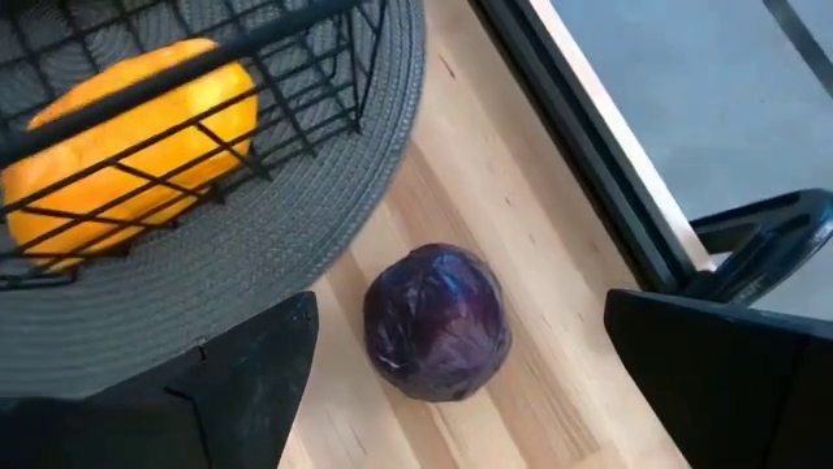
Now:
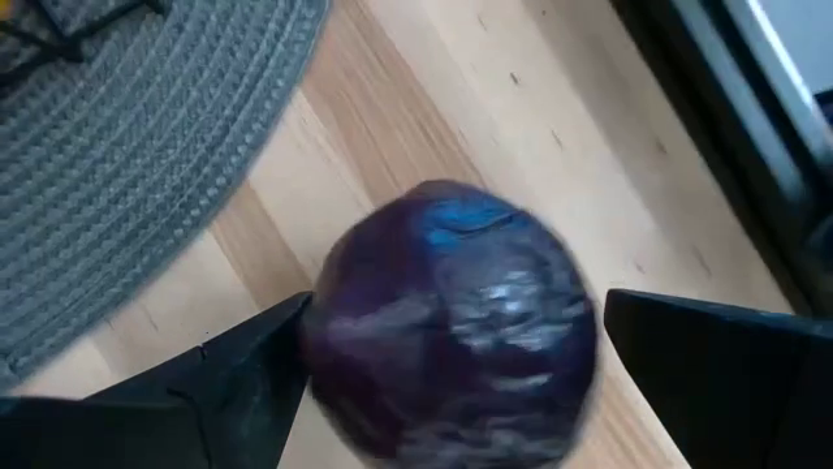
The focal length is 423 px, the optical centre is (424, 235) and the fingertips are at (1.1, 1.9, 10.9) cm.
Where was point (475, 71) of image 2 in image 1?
[484, 195]
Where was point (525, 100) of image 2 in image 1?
[514, 214]
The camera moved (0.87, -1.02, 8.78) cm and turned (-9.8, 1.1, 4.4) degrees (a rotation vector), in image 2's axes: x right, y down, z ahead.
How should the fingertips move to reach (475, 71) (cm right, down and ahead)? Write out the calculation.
Match in image 1: (484, 195)
Lens distortion: small
Corrected for the turn = (484, 195) rotated by (9.8, -1.1, -4.4) degrees = (471, 116)
Disparity in y = 116 - 71 = 45 px
Pixels from centre = 116 - 235 = -119 px
Depth = (focal length × move down - pixels from centre × move ahead) / disparity = (423 × (-1.02) - (-119) × 8.78) / 45 = (-431.46 - (-1044.82)) / 45 = 613.36 / 45 = 13.6 cm
Right of the camera = (x - centre x) × depth / focal length = (475 - 424) × 13.6 / 423 = 1.6 cm
Down from the camera = (y - centre y) × depth / focal length = (71 - 235) × 13.6 / 423 = -5.3 cm
From the fingertips = (right, down, depth) - fingertips = (1.6, -5.3, 13.6) - (1.1, 1.9, 10.9) = (0.5, -7.2, 2.7) cm
If I closed now, would that point be between the fingertips? no
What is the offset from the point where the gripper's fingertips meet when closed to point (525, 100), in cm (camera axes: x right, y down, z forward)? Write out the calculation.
Match in image 1: (514, 214)
Lens distortion: small
Corrected for the turn = (514, 214) rotated by (9.8, -1.1, -4.4) degrees = (503, 134)
Disparity in y = 134 - 100 = 34 px
Pixels from centre = 134 - 235 = -101 px
Depth = (focal length × move down - pixels from centre × move ahead) / disparity = (423 × (-1.02) - (-101) × 8.78) / 34 = (-431.46 - (-886.78)) / 34 = 455.32 / 34 = 13.4 cm
Right of the camera = (x - centre x) × depth / focal length = (525 - 424) × 13.4 / 423 = 3.2 cm
Down from the camera = (y - centre y) × depth / focal length = (100 - 235) × 13.4 / 423 = -4.3 cm
From the fingertips = (right, down, depth) - fingertips = (3.2, -4.3, 13.4) - (1.1, 1.9, 10.9) = (2.1, -6.2, 2.5) cm
If I closed now, would that point be between the fingertips? no
